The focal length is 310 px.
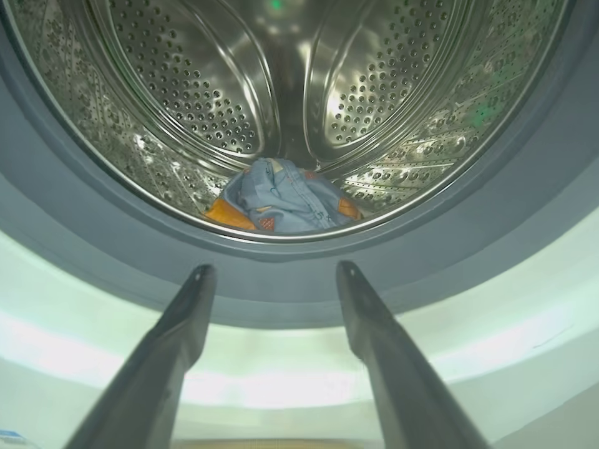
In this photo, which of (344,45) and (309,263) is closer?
(309,263)

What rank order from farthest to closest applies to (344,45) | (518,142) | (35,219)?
(344,45)
(518,142)
(35,219)

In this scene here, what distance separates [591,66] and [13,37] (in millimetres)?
266

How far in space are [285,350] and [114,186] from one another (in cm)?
16.0

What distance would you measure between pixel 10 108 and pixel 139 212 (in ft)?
0.277

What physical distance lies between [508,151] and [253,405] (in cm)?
24.9

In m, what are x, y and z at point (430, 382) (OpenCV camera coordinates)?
(0.026, 0.032, 0.063)

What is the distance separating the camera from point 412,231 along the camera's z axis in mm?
215

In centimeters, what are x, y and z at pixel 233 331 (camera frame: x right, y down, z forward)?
(-4.3, 7.1, 20.2)

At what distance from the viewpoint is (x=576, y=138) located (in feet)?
0.499

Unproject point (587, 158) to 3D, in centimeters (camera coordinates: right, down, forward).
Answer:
(13.7, -3.1, 14.8)

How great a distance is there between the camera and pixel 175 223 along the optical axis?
0.680 feet

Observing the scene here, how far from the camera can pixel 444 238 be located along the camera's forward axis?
0.195 m

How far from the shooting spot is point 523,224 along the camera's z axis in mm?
167

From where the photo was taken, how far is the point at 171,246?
7.55 inches

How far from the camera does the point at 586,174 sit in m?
0.150

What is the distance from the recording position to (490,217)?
0.179 m

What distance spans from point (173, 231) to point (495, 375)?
0.866ft

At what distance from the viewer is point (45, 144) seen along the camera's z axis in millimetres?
144

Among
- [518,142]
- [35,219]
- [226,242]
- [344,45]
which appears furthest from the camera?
[344,45]

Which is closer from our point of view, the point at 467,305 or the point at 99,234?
the point at 99,234

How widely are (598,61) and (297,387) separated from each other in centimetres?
26.5

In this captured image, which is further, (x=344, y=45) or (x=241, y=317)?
(x=344, y=45)
